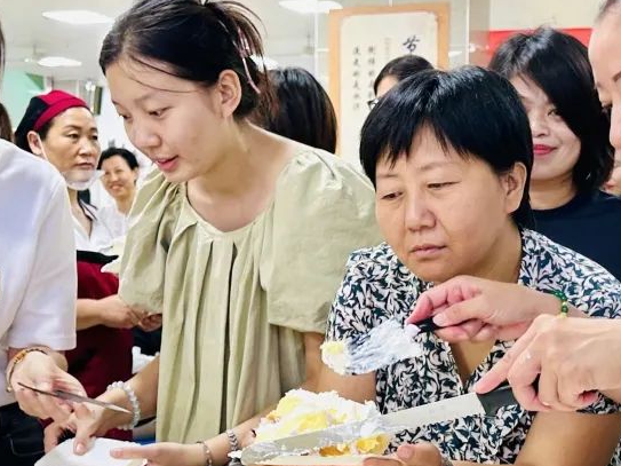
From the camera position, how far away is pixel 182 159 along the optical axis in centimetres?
224

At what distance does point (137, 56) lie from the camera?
2.21 metres

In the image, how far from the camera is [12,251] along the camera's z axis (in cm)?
231

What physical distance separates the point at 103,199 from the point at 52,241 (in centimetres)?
555

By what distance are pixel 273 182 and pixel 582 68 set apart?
35.1 inches

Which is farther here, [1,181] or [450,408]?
[1,181]

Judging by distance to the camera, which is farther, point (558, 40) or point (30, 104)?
point (30, 104)

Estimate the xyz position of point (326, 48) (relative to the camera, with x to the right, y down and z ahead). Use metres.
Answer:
(0.14, -1.58, 10.68)

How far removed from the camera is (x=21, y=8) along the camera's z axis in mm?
13245

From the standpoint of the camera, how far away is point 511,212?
2051 millimetres

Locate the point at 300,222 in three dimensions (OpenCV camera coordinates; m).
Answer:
(-0.02, -0.02, 2.17)

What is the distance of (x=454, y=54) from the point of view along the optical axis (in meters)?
10.2

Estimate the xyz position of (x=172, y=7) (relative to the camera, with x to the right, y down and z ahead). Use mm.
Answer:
(-245, -401, 2239)

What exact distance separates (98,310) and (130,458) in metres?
1.24

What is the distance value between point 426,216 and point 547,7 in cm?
1051

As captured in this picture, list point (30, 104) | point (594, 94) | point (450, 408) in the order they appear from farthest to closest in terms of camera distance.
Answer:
point (30, 104) → point (594, 94) → point (450, 408)

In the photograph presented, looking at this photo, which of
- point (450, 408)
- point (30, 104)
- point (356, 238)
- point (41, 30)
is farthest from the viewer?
point (41, 30)

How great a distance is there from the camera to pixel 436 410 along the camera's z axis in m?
1.73

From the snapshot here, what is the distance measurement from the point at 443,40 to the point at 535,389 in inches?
345

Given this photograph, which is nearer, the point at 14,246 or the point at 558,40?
the point at 14,246

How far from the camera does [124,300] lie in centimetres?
239

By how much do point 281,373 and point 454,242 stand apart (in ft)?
1.59

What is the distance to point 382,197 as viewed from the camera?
2.02 m
